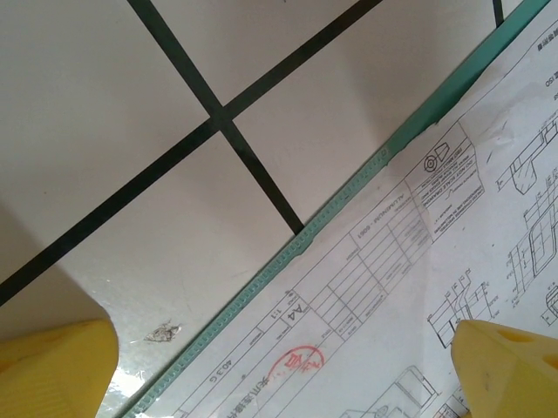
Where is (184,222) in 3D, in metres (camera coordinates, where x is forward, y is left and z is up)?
(0.090, 0.024, -0.003)

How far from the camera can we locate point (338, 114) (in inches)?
3.97

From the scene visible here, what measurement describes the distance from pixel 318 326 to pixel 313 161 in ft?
0.20

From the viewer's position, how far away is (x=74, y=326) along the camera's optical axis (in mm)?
85

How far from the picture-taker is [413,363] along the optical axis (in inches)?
6.44

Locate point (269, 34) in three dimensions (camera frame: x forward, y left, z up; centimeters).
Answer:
(8.4, 0.2, 4.3)

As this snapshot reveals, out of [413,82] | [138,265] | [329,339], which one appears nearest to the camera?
[138,265]

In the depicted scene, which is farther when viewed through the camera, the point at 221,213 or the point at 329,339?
the point at 329,339

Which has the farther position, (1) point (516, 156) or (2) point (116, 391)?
(1) point (516, 156)

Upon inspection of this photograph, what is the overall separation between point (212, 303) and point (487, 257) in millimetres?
133

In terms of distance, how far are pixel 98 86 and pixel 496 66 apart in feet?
0.43

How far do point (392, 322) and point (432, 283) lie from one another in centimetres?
2.4

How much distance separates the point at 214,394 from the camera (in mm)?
115

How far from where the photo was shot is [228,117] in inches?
3.40

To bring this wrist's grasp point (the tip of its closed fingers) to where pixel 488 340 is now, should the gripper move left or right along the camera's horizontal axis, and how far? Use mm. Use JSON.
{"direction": "right", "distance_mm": 47}

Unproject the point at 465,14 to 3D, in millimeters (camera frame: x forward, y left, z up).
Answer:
(110, -60, 63)

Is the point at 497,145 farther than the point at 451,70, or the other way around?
the point at 497,145

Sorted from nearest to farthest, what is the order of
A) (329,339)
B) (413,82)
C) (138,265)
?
(138,265) → (413,82) → (329,339)

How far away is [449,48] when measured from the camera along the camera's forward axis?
0.11 meters

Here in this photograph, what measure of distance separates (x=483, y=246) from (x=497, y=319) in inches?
2.35

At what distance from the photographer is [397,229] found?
0.13m

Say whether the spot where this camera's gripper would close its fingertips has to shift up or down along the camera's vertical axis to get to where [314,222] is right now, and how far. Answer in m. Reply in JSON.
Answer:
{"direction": "up", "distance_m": 0.031}

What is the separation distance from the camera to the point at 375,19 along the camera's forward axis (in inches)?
3.77

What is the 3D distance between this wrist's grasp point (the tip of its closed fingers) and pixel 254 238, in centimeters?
2.9

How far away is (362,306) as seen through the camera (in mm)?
133

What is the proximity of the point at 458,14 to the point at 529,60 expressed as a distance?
0.150 ft

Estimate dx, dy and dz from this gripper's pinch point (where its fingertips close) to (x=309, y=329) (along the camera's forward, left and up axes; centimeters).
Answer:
(3.0, -1.0, -0.9)
